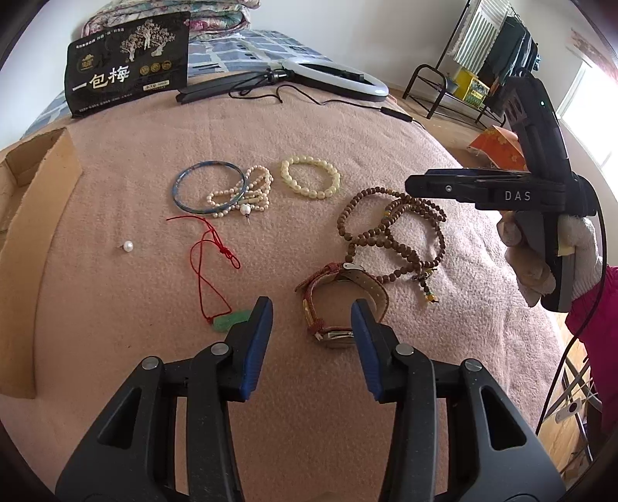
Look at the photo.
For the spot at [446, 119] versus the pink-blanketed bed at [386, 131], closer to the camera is the pink-blanketed bed at [386, 131].
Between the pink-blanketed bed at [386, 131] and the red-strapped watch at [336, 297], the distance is 30.9 cm.
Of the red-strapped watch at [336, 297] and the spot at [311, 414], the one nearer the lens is the spot at [311, 414].
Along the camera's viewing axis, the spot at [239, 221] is 18.5 cm out.
